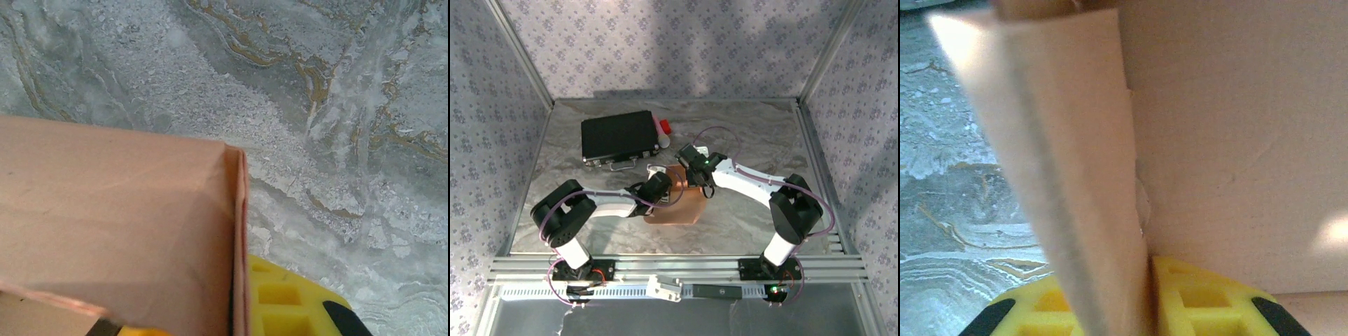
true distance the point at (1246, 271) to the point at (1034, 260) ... 80 millimeters
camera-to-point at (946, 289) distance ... 101 millimeters
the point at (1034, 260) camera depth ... 107 millimeters
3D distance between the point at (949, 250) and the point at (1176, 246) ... 87 millimeters
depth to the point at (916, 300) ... 99 millimeters
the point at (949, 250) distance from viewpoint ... 105 millimeters
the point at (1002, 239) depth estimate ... 108 millimeters
